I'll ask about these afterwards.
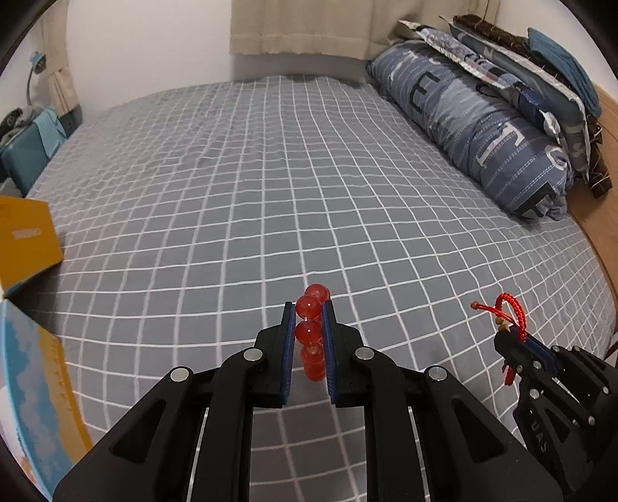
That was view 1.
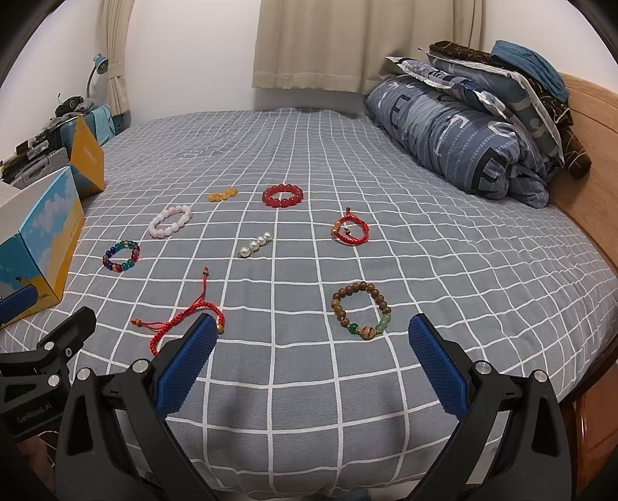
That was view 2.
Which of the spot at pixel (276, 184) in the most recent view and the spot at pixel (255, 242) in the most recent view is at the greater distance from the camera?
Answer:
The spot at pixel (276, 184) in the most recent view, by depth.
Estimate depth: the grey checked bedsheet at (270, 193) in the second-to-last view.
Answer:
Maybe 39.4 centimeters.
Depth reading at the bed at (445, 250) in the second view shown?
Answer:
It's roughly 30.3 centimeters from the lens.
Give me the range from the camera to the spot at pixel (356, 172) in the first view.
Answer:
The camera is 46.4 centimeters from the spot at pixel (356, 172) in the first view.
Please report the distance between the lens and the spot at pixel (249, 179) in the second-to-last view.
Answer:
The camera is 42.1 centimeters from the spot at pixel (249, 179) in the second-to-last view.
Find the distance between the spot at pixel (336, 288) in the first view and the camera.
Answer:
It's 27.7 centimeters away.
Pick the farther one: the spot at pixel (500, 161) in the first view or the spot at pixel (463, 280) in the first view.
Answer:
The farther one is the spot at pixel (500, 161) in the first view.
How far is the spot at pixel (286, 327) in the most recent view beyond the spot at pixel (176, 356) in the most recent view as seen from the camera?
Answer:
About 12.9 centimeters further away.
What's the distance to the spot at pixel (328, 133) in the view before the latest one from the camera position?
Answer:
I'd say 58.3 centimeters.
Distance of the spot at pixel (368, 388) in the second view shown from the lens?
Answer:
Looks like 15.4 centimeters.
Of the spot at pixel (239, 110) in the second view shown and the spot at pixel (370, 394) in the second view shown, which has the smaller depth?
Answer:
That would be the spot at pixel (370, 394) in the second view shown.
